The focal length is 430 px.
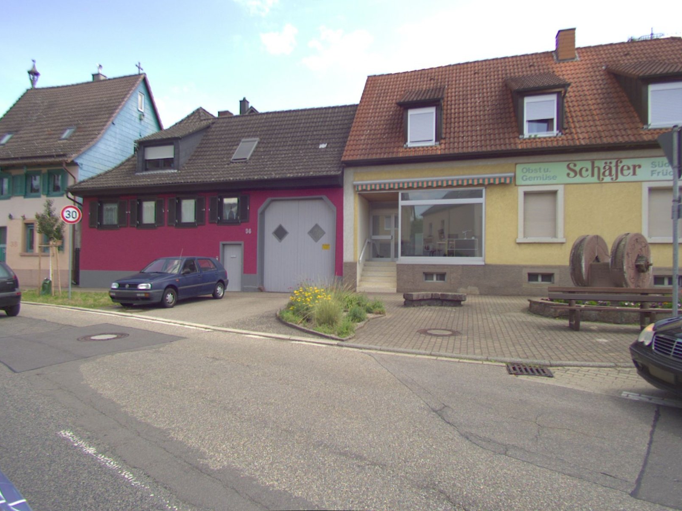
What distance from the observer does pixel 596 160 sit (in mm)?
13809

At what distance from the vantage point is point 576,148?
44.9ft

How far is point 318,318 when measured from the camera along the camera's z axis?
27.6 ft

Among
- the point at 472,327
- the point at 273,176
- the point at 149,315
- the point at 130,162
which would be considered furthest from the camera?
the point at 130,162

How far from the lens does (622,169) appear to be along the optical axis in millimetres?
13583

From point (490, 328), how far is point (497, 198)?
295 inches

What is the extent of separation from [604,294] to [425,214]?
1019 centimetres

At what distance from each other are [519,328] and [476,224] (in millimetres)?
11052

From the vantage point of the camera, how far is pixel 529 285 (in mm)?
14201

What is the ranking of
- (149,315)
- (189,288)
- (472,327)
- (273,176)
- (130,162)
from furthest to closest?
(130,162) > (273,176) > (189,288) > (149,315) > (472,327)

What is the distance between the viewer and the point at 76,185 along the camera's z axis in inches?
744

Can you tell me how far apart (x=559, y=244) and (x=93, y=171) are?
20.9 m

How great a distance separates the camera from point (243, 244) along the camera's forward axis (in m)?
17.1

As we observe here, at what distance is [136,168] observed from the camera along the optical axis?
64.7 ft

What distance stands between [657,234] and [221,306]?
13.4m

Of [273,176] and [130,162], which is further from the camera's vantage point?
[130,162]

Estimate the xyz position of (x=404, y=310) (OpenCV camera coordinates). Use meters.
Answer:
(1.64, 1.39, 11.16)

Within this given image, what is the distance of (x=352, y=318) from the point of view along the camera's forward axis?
9.14m

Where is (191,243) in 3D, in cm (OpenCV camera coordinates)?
(-636, -51, 1779)

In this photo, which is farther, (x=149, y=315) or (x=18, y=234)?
(x=18, y=234)

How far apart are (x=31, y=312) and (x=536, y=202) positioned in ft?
48.6

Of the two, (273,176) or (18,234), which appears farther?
(18,234)

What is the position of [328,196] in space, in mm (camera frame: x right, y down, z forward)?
(-483, -2176, 16227)
